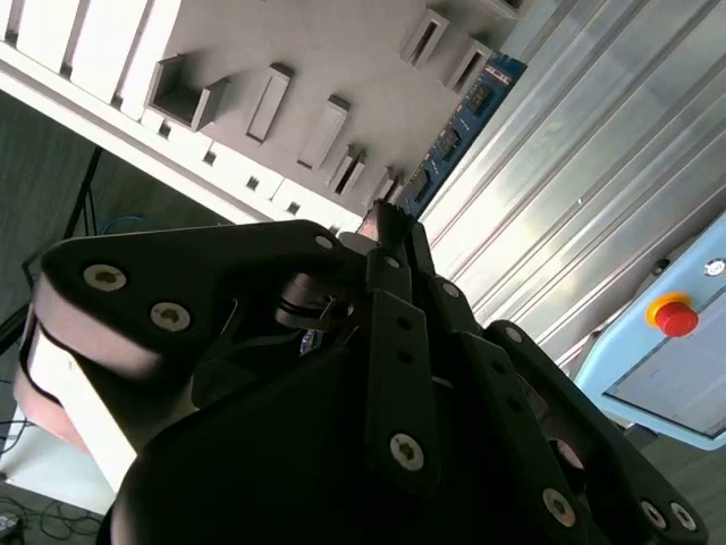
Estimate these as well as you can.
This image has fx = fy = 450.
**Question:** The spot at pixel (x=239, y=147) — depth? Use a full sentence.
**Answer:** Along the camera's viewing axis, the spot at pixel (x=239, y=147) is 35.6cm out.

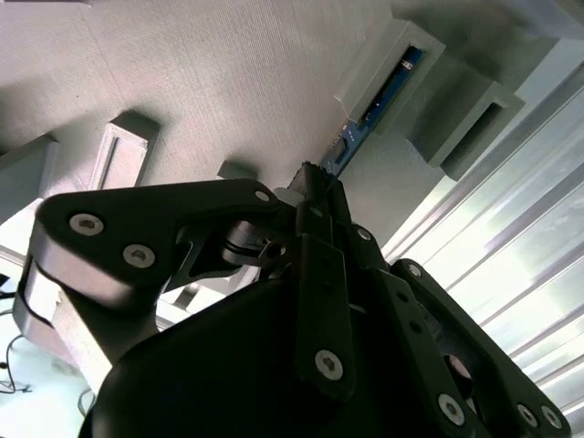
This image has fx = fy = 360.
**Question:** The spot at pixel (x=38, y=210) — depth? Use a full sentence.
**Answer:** Along the camera's viewing axis, the spot at pixel (x=38, y=210) is 7.3cm out.

